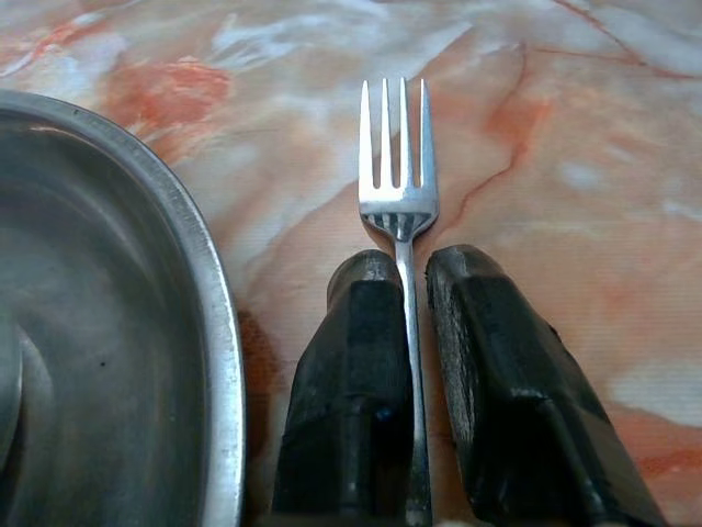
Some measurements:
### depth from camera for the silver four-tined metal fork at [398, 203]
12.5cm

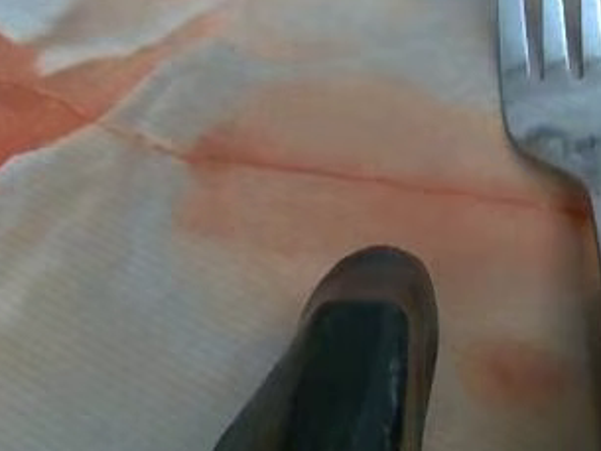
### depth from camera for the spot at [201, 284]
11.7cm

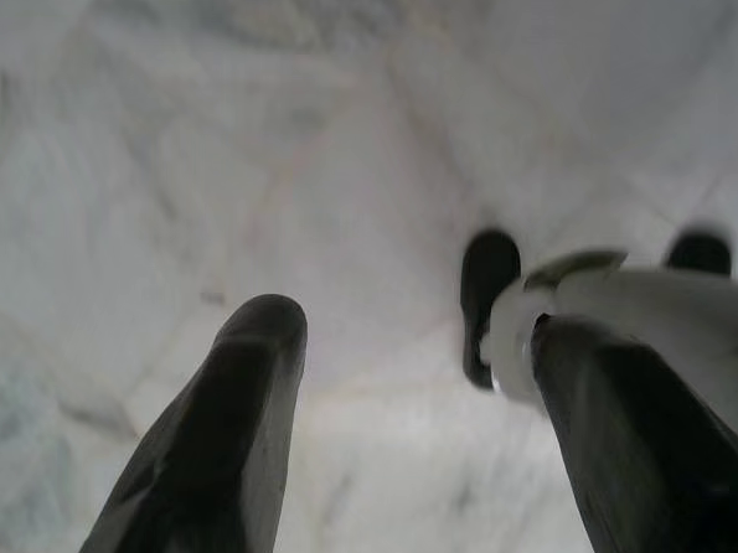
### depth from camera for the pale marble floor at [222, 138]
63.5cm

